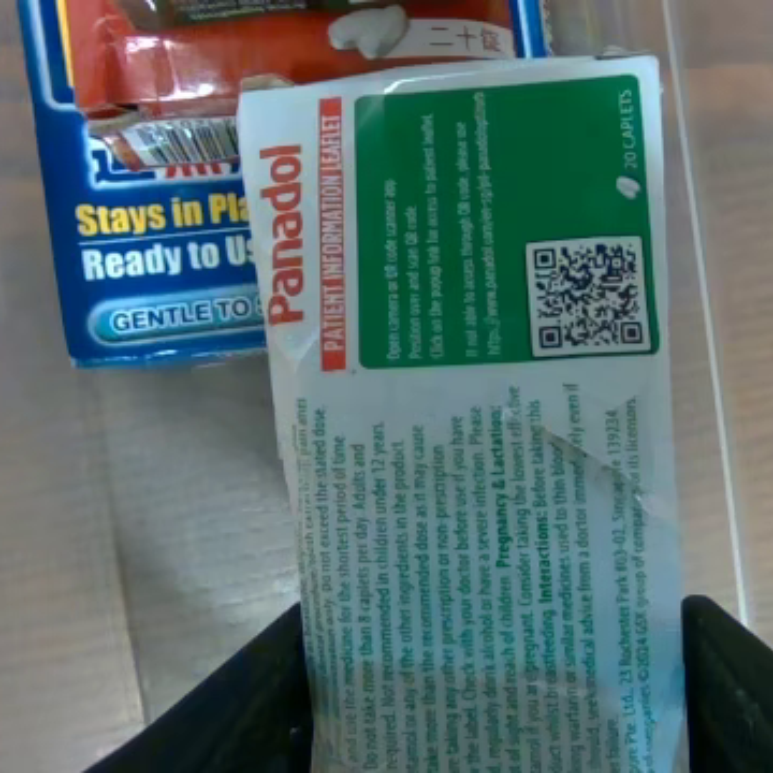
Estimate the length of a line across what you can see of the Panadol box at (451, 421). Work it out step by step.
Physical span ≈ 4.5 cm
Edges: (283, 429), (671, 412)
Span in pixels = sqrt((671 - 283)^2 + (429 - 412)^2) = 388 px
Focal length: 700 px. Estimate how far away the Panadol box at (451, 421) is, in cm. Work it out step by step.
Depth = focal length * physical span / span in pixels = 700 * 4.5 / 388 = 8.1 cm
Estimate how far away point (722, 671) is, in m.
0.075
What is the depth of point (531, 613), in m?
0.079
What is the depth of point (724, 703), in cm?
7.4
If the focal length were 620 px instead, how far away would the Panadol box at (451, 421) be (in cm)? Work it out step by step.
Depth = focal length * physical span / span in pixels = 620 * 4.5 / 388 = 7.2 cm
